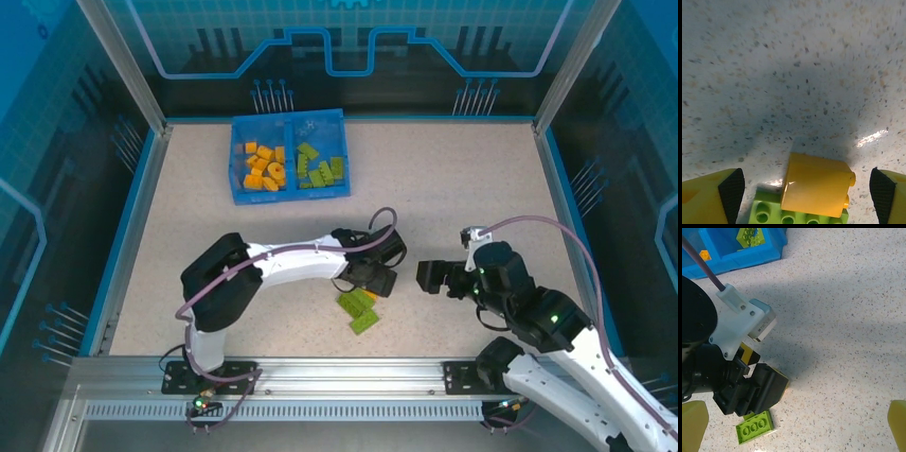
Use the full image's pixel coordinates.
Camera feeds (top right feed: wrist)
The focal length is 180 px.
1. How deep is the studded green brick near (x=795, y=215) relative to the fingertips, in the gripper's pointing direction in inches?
About 0.2 in
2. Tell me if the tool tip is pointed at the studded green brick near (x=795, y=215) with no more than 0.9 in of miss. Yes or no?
No
